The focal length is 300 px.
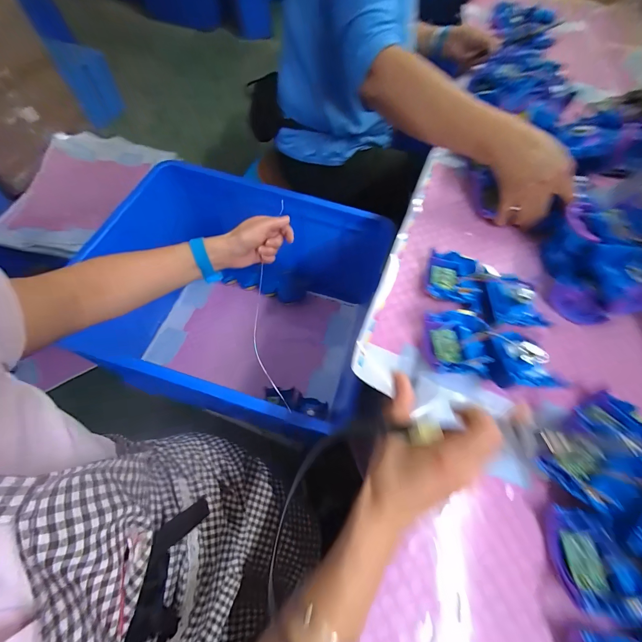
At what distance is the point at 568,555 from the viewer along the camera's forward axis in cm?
30.0

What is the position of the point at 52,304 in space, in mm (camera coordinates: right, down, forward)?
(-317, -20, 348)

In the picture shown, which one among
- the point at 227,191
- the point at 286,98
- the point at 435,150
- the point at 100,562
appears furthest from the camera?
the point at 286,98

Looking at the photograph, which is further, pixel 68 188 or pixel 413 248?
pixel 68 188

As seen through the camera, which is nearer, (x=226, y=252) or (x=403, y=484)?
(x=403, y=484)

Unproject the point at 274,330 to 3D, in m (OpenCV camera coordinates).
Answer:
(-0.145, 0.030, 0.915)

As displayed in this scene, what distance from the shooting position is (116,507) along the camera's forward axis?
0.221m

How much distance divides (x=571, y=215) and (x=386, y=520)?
0.503 metres

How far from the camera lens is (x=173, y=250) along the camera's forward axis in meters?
0.405

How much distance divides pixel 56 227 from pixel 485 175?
4.377 ft

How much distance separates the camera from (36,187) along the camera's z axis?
1.163m

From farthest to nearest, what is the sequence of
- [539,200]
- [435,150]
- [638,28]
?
1. [638,28]
2. [435,150]
3. [539,200]

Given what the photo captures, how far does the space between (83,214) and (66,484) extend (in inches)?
55.22

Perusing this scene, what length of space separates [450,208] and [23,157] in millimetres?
1560

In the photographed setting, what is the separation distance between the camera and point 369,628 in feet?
0.897

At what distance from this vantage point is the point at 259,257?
48.1 cm

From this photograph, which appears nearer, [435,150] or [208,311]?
[435,150]

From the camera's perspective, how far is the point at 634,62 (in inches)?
39.81

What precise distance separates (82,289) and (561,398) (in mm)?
596

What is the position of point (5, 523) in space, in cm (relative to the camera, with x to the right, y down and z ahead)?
(-17.3, 11.1, 16.4)

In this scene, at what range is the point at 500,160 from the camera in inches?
17.71

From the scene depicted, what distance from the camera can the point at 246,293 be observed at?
3.028 ft

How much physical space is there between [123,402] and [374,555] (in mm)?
819
